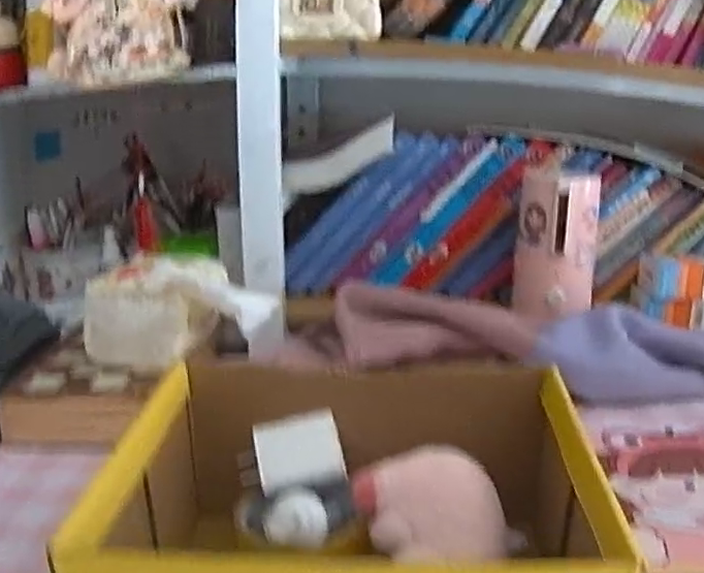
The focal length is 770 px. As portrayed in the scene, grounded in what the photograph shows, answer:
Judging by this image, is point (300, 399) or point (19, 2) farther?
point (19, 2)

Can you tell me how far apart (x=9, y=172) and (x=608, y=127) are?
823 mm

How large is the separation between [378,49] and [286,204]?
0.636ft

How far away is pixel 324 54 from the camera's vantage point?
2.473ft

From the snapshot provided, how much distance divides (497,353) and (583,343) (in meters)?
0.084

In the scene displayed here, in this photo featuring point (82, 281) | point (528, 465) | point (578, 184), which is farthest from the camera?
point (82, 281)

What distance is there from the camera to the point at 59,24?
733 millimetres

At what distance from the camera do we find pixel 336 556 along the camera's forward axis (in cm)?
41.6

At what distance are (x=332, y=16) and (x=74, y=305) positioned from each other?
0.484m

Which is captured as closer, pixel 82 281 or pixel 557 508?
pixel 557 508

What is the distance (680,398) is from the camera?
709 millimetres

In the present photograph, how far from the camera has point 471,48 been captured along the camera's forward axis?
759 mm

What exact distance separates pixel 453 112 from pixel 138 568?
0.829 m

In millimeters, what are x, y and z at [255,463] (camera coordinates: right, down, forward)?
(-64, 114, 492)

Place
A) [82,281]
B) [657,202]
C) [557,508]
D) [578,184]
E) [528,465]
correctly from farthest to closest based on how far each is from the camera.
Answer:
[82,281], [657,202], [578,184], [528,465], [557,508]

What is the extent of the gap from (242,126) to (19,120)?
0.477 metres

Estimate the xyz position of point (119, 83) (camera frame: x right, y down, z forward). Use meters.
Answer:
(-0.238, -0.219, 0.759)

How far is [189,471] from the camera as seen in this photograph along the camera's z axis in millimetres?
489

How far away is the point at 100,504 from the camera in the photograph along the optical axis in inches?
12.88

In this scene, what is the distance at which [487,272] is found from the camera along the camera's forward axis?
0.863 meters

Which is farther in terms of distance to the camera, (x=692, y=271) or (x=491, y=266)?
(x=491, y=266)

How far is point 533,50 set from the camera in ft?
2.485

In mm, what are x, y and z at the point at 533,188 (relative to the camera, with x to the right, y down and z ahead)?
(182, -105, 772)
